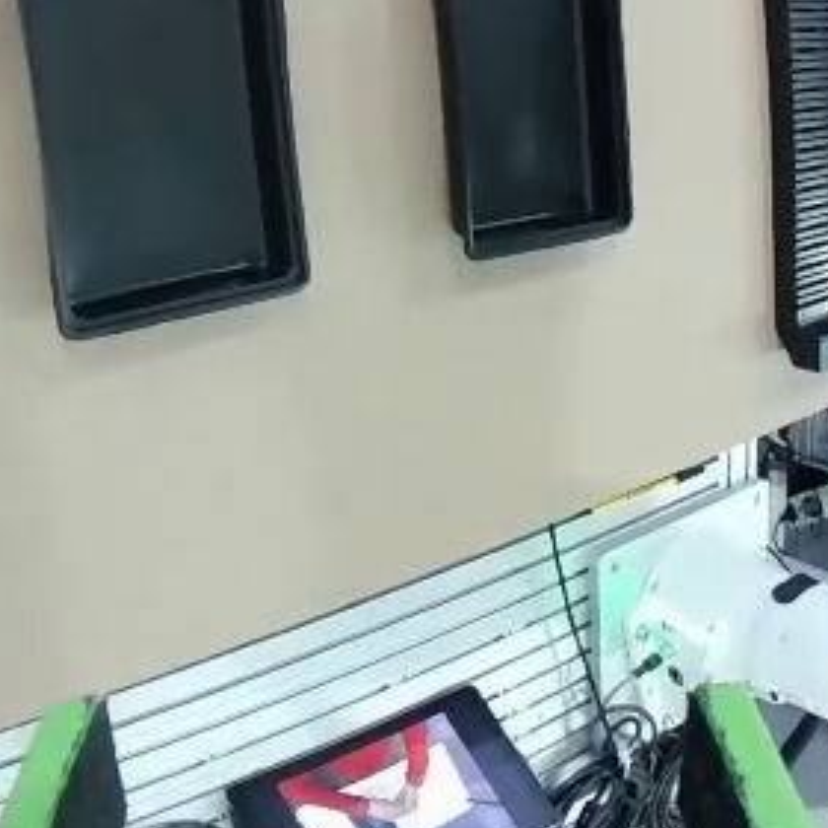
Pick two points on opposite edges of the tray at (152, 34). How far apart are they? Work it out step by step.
Physical size ≈ 13.0 cm
Edges: (40, 144), (290, 113)
Apparent size = √((290 − 40)² + (144 − 113)²) = 252 px
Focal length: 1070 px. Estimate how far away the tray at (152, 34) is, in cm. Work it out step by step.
Depth = focal length × physical size ÷ apparent size = 1070 × 13.0 ÷ 252 = 55.2 cm
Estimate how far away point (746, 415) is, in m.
0.844
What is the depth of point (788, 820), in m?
0.107
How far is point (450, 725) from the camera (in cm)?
88.8
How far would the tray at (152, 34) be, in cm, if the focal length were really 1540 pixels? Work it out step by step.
Depth = focal length × physical size ÷ apparent size = 1540 × 13.0 ÷ 252 = 79.4 cm
